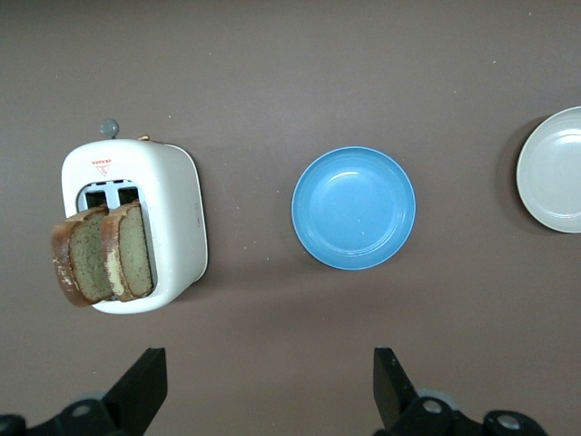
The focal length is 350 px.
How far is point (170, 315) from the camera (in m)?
0.617
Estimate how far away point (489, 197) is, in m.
0.579
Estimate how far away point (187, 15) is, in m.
0.557
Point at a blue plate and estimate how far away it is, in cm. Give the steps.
Pixel: (353, 208)
Opposite edges: (291, 208), (416, 208)
Apparent size = 416 - 291 = 125 px
Real size: about 19.9 cm
Depth = focal length * real size / apparent size = 350 * 19.9 / 125 = 55.7 cm
